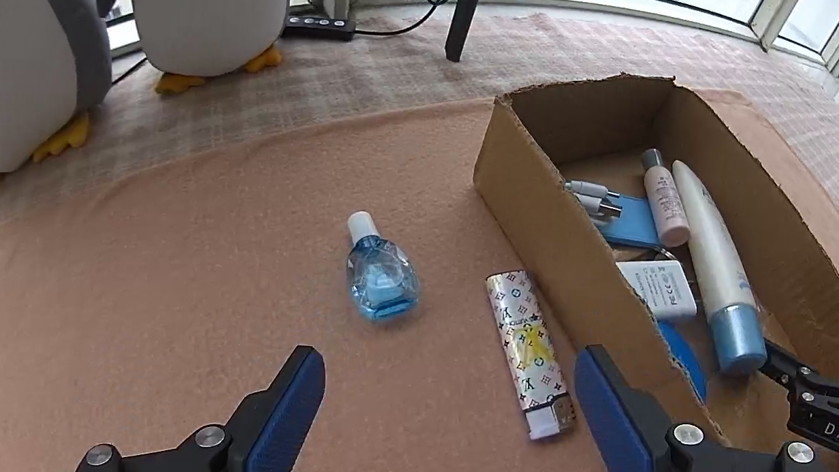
Q1. The cardboard box located at column 548, row 135 stays where it is. Does the bottle located at column 382, row 280 need to move up or down in the image to get there?
A1. up

Q2. Which horizontal direction in the frame leads the cardboard box located at column 548, row 135 to the bottle located at column 382, row 280?
A2. left

Q3. Is the bottle located at column 382, row 280 narrow enough relative to a 1.7 centimeters gripper opening?
A3. nope

